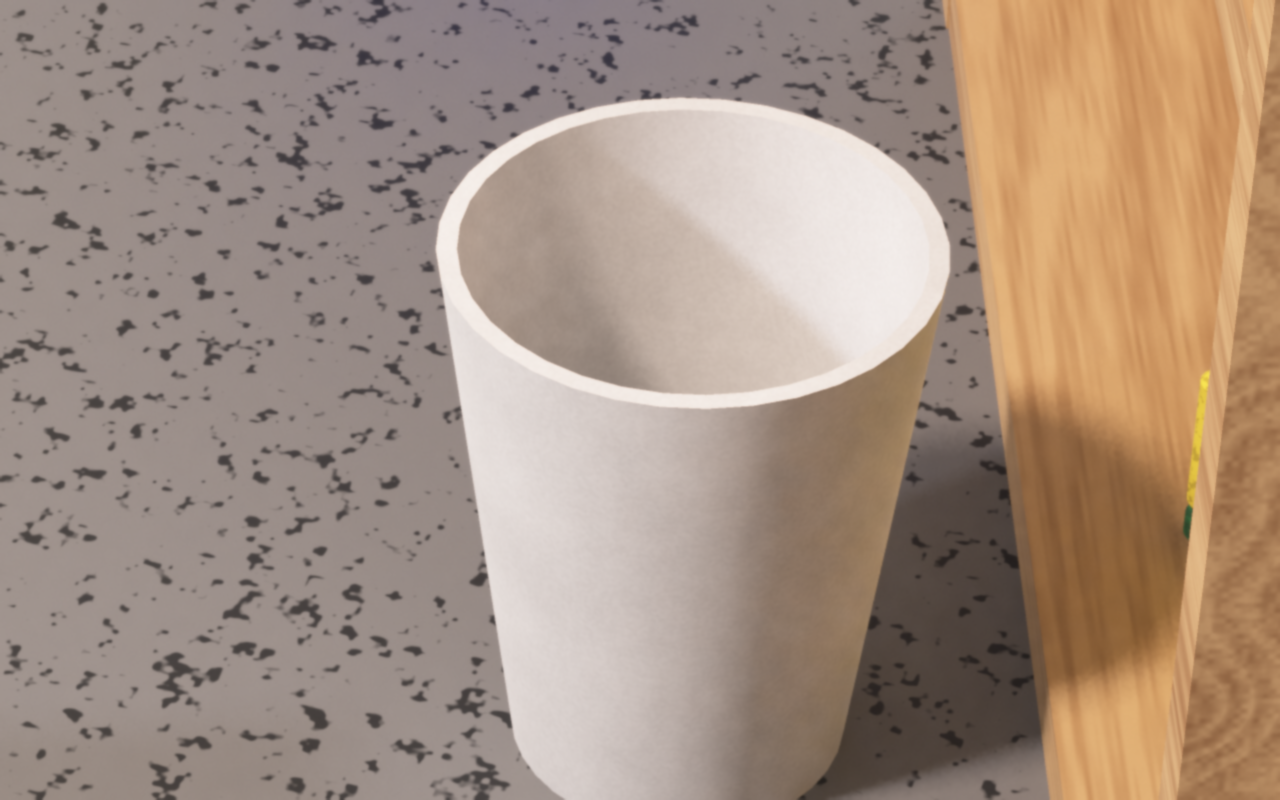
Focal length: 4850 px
- Which is the closer of the two, the surface at (454, 404) or the surface at (569, 424)? Answer in a sentence.
- Between the surface at (454, 404) and the surface at (569, 424), the lens is nearest to the surface at (569, 424).
- I want to know how far the cup seen at (686, 510) is from the camera. Answer in a sentence.
- From the viewpoint of this photo, the cup seen at (686, 510) is 70.4 cm away.
- What's the depth of the surface at (665, 254) in this frame? Answer in a sentence.
- Along the camera's viewing axis, the surface at (665, 254) is 75.9 cm out.
- How far does the surface at (730, 304) lie from the point of view of this shot? Answer in a sentence.
- From the look of it, the surface at (730, 304) is 76.3 cm from the camera.
- Tell me the distance from the viewpoint to the surface at (1237, 546). Answer in a sentence.
- The surface at (1237, 546) has a depth from the camera of 59.4 cm.
